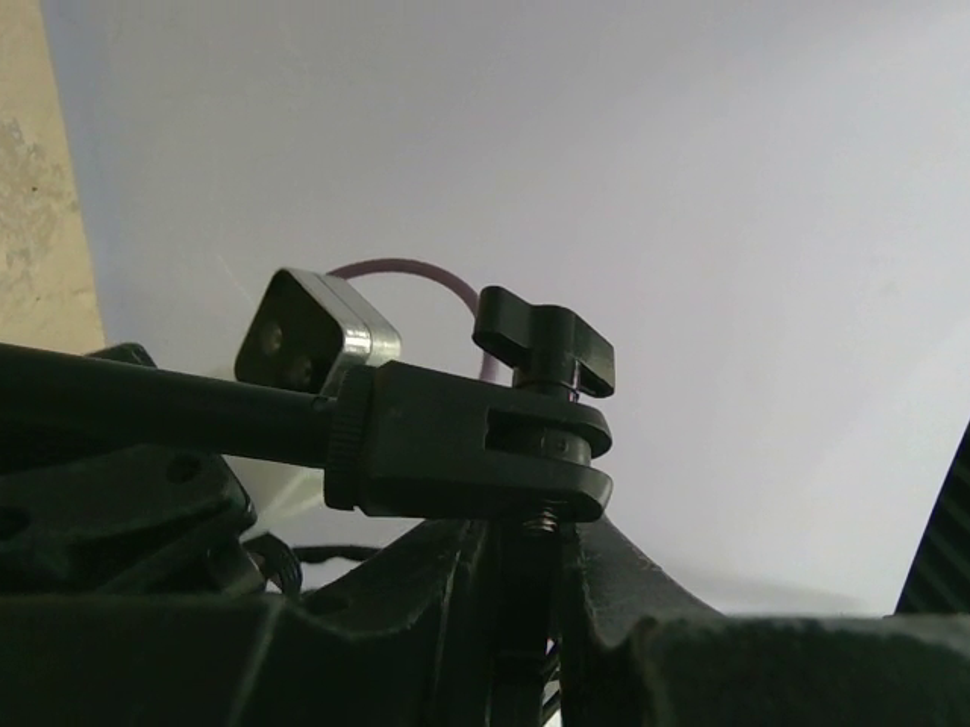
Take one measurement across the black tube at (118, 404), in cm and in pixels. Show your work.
True span: about 1.0 cm
Opposite edges: (113, 439), (124, 364)
Span in the image = sqrt((124 - 113)^2 + (439 - 364)^2) = 76 px
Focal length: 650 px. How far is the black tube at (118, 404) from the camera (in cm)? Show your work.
Depth = focal length * true span / span in the image = 650 * 1.0 / 76 = 8.6 cm
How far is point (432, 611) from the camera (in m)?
0.071
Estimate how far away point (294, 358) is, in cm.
18.7
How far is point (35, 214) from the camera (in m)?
0.444
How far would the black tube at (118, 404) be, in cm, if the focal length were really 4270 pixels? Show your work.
Depth = focal length * true span / span in the image = 4270 * 1.0 / 76 = 56.2 cm
